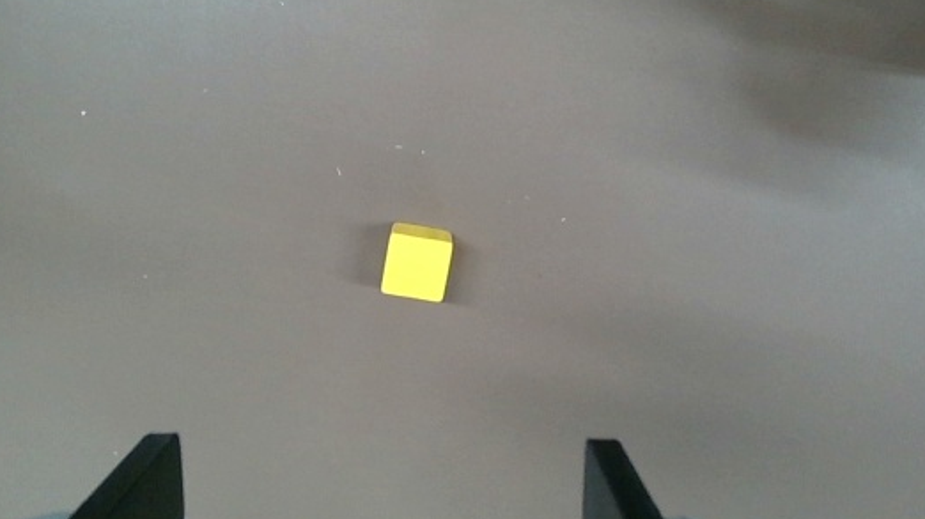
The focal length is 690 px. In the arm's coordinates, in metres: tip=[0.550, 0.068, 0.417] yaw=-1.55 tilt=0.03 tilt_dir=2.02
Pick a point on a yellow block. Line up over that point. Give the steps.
Yellow block: pixel (417, 266)
Where the gripper would land: (429, 214)
Error right in the picture ≈ -0.009 m
Error up in the picture ≈ -0.034 m
Picture right, in the arm's axes = (cos(yaw), sin(yaw)) = (cos(-1.55), sin(-1.55)) = (0.021, -1.000)
Picture up, in the arm's axes = (-sin(yaw), cos(yaw)) = (1.000, 0.021)
Move = error right × picture right + error up × picture up = -0.009 × (0.021, -1.000) + (-0.034) × (1.000, 0.021) = (-0.034, 0.008) m
Goal = tip + move = (0.550, 0.068) + (-0.034, 0.008) = (0.516, 0.076) m
Distance to move = √((-0.034)² + 0.008²) = 0.035 m
Lined up to begin with (within 0.02 m)? 0.035 ≥ 0.02, so no
